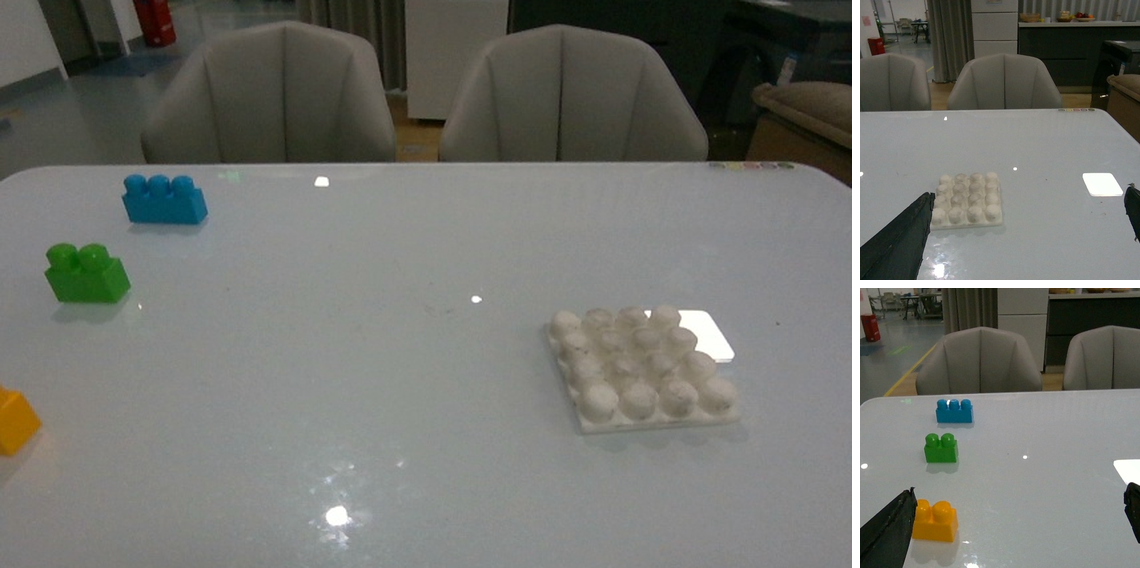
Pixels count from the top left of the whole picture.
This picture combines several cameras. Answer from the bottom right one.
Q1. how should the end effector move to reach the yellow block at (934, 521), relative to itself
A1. The end effector reaches the yellow block at (934, 521) with its fingertips after moving 8.7 centimeters left, 22.5 centimeters down and 17.6 centimeters forward.

